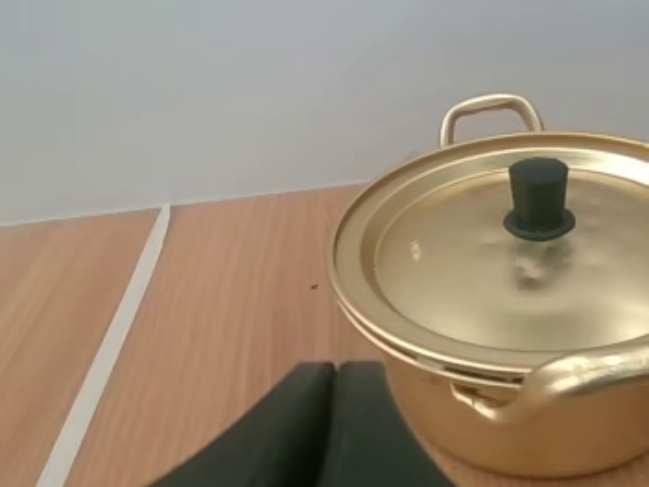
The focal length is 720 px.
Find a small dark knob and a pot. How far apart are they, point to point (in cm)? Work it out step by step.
Small dark knob: at (537, 218), depth ≈ 27.9 cm
Pot: at (546, 283), depth ≈ 25.9 cm
Offset across the image ≈ 2.4 cm
Depth offset = 27.9 − 25.9 = 2.0 cm
Total distance = √(offset across the image² + depth offset²) = √(2.4² + 2.0²) = 3.1 cm
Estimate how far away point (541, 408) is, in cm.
20.2
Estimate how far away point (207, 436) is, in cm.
31.0
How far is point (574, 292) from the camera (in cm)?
25.5
